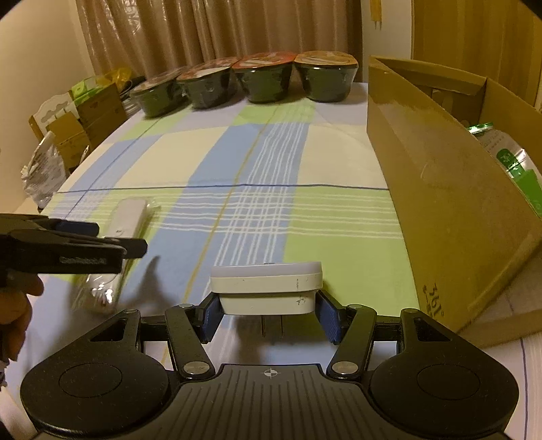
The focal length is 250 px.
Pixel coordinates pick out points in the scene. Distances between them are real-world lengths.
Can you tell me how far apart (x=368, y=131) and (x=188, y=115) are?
38.3 cm

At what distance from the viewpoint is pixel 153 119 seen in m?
0.53

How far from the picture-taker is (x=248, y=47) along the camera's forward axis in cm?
115.1

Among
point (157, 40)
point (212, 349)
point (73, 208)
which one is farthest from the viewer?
point (157, 40)

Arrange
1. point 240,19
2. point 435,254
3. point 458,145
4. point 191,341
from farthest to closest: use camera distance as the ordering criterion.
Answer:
1. point 240,19
2. point 435,254
3. point 458,145
4. point 191,341

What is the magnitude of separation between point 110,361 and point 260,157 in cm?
31.6

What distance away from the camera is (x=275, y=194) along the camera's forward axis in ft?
0.91

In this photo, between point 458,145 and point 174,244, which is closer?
point 458,145

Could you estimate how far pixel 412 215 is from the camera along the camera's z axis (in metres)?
0.19

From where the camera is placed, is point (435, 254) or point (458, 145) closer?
point (458, 145)

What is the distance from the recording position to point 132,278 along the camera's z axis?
0.22 meters

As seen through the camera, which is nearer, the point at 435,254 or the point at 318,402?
the point at 318,402

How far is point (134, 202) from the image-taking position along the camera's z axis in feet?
0.88

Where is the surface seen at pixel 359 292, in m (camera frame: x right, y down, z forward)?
(0.070, 0.045, 0.186)

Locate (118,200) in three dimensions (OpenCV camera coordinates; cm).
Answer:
(-21.9, -5.1, 32.1)

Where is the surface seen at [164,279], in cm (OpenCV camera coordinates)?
(-9.7, 4.1, 21.7)

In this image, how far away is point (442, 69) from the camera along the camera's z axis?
240 mm

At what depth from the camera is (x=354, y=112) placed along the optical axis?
41.3 cm

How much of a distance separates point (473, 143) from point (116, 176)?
0.46 metres

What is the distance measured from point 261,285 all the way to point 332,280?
97mm

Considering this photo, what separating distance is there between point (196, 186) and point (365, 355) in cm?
29.0

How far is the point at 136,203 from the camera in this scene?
0.27 m

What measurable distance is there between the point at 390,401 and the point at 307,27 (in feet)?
5.02
